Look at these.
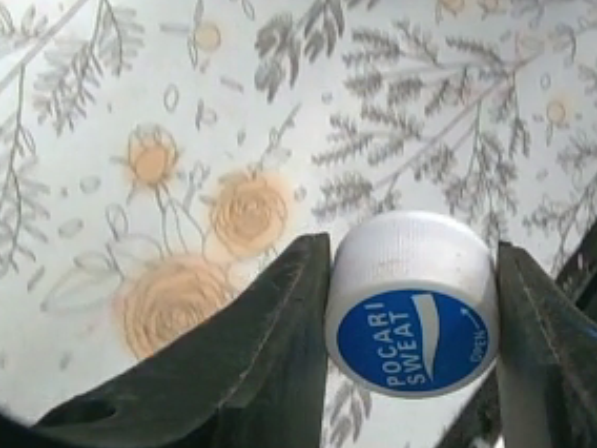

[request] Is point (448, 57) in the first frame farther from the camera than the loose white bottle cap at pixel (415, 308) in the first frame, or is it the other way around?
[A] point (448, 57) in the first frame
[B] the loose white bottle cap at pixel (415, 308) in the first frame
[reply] A
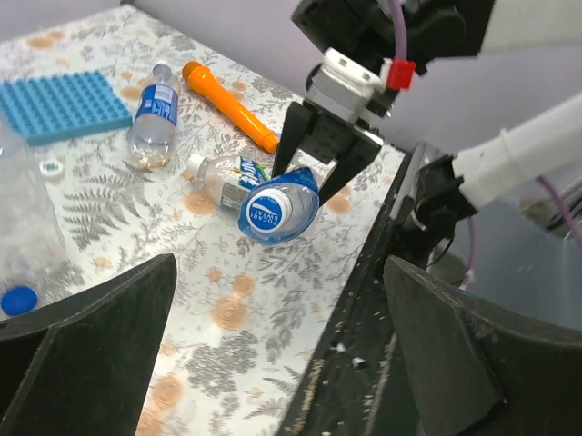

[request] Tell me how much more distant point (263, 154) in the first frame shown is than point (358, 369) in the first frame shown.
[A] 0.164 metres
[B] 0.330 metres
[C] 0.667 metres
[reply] A
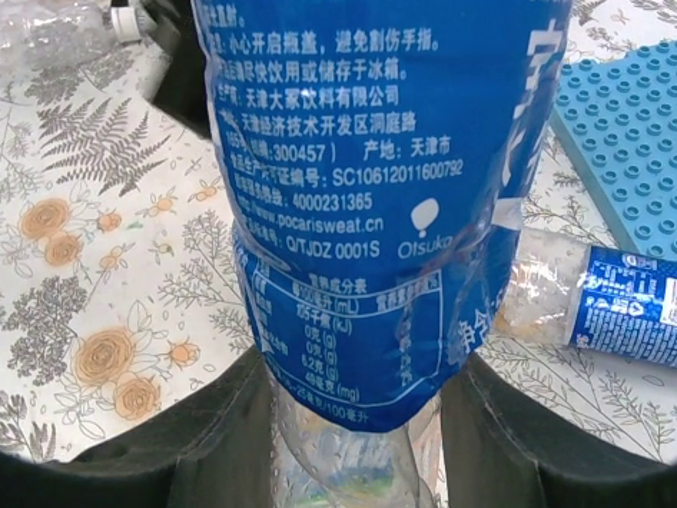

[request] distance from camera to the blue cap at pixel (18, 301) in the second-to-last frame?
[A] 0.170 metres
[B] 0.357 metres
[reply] B
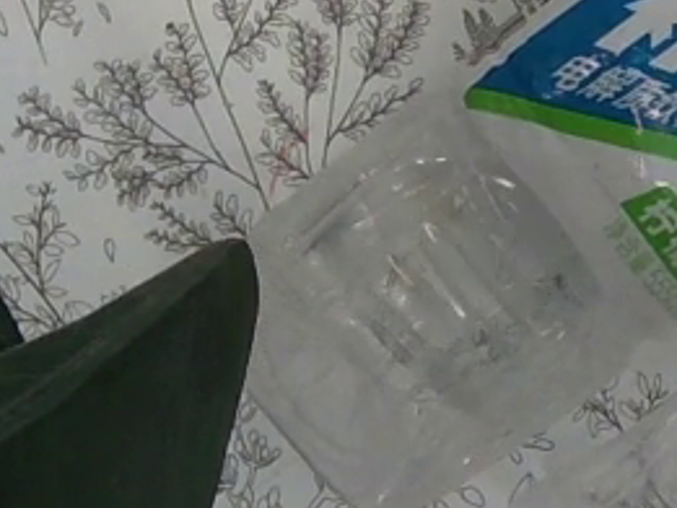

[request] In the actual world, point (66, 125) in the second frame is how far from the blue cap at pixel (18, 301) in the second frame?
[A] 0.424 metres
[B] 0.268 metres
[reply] B
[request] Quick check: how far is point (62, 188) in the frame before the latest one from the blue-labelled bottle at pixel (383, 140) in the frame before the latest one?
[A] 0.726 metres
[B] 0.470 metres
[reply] B
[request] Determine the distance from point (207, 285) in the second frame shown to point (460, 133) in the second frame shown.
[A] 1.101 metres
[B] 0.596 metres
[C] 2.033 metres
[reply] B
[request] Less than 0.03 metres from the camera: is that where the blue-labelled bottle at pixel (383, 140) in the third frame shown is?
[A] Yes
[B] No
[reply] B
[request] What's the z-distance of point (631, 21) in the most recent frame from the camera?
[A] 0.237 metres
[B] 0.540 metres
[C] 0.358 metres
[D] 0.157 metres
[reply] D
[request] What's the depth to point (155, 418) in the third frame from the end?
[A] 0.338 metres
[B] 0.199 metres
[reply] A
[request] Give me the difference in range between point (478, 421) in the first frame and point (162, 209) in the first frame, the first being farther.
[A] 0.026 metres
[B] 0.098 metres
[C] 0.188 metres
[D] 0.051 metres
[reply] D
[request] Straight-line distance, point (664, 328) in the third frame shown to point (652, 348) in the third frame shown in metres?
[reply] 0.013 metres
